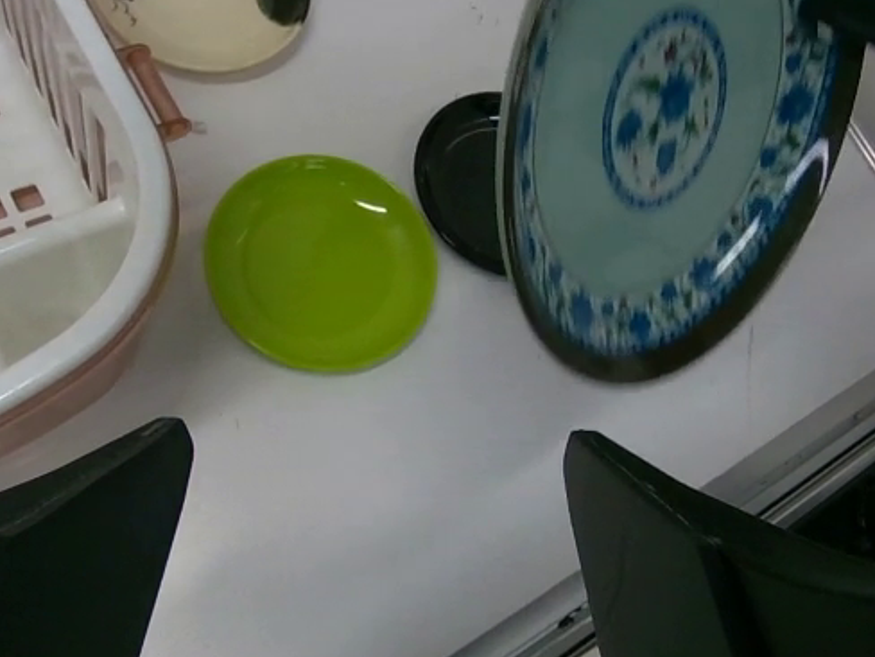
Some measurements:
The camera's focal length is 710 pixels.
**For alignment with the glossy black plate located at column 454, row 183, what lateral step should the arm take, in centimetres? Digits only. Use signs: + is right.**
4.1

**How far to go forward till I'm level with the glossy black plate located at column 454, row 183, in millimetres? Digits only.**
338

